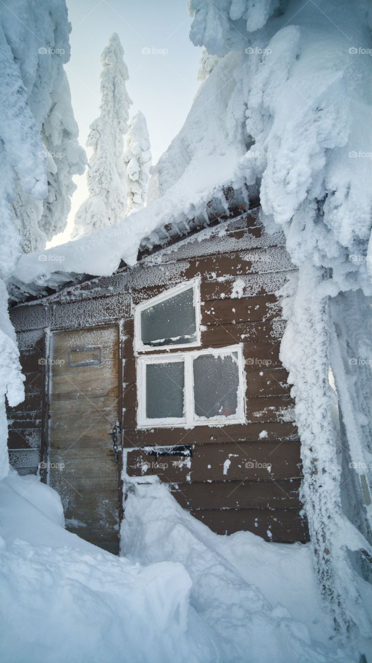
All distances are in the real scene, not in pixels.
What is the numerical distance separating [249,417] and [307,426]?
609mm

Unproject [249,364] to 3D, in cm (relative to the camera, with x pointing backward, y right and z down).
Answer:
(-393, 71, 37)

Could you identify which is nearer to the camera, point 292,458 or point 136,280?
point 292,458

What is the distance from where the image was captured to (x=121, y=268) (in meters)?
4.59

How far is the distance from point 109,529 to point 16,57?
16.0 ft

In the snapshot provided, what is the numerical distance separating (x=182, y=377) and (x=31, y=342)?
7.46 ft

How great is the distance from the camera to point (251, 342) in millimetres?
3959

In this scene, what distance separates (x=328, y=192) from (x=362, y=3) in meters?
2.10

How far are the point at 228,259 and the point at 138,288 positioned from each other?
3.94 feet

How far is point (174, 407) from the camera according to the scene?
13.5 ft

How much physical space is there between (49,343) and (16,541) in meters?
3.05

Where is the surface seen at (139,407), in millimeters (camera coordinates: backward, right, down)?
(-4199, -559, 916)

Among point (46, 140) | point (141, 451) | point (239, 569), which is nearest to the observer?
point (239, 569)

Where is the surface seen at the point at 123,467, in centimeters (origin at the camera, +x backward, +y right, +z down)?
(-409, -73, 159)

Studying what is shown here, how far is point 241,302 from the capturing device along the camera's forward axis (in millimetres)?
4082

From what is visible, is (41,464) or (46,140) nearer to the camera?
(41,464)

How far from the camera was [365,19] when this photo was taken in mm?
3428

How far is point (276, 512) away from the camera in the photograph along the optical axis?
11.7 feet

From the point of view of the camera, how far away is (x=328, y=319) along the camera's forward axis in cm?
372

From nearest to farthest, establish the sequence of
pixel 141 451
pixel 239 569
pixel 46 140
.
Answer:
pixel 239 569
pixel 141 451
pixel 46 140

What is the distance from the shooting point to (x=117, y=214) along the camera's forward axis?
16656 mm

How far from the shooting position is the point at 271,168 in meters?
3.07

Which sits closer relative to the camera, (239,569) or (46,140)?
(239,569)
